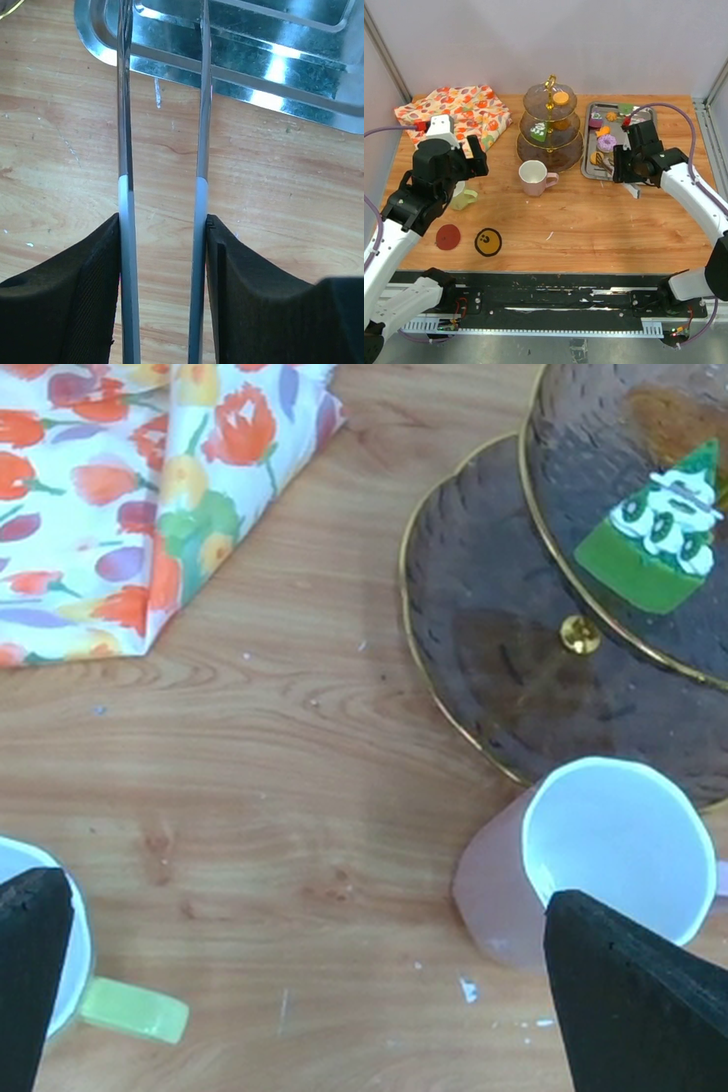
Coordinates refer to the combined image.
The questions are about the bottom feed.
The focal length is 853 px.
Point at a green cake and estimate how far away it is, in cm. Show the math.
Location: (662, 521)
Edges: (636, 493), (712, 568)
Apparent size = √((712 − 636)² + (568 − 493)²) = 107 px
Actual size ≈ 4.3 cm
Depth = focal length × actual size ÷ apparent size = 853 × 4.3 ÷ 107 = 34.3 cm
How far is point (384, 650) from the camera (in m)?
0.47
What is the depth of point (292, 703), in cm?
45.2
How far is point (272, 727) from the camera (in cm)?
44.5
